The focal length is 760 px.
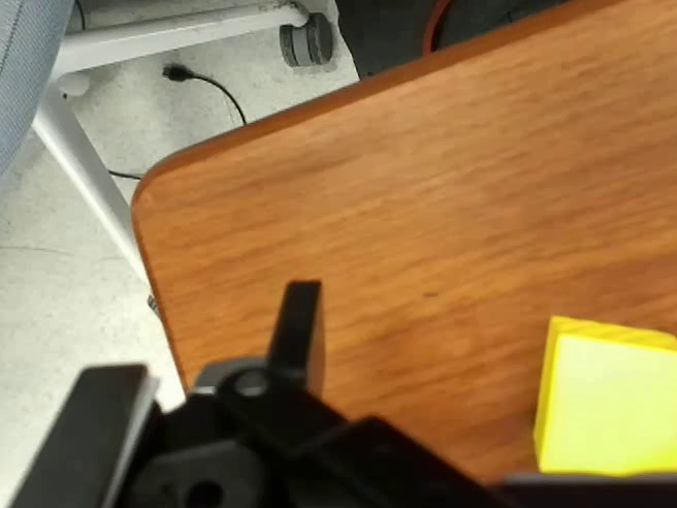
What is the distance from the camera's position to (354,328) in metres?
0.206

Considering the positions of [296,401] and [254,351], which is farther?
[254,351]

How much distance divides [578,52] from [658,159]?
0.113 ft

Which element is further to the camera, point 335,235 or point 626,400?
point 335,235

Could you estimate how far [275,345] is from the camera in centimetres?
13.0

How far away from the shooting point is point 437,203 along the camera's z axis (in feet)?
0.653

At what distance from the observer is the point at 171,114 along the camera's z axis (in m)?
1.041

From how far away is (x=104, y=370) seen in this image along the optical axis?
11.8cm

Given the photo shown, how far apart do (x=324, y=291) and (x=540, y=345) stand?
0.059 metres

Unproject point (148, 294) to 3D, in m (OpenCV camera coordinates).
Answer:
(-0.257, 0.055, 1.061)

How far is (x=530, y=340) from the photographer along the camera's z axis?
194 millimetres

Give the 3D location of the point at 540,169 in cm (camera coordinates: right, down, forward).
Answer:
(5.3, -2.2, 19.2)

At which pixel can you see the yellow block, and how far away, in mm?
(619, 402), 155 mm

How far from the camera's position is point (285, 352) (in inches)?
5.02

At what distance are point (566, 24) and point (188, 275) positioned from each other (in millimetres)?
124

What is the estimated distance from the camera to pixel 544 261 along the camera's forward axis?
0.632ft

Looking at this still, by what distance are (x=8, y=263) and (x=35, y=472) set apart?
1.098 metres

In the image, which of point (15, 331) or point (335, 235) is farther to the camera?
point (15, 331)
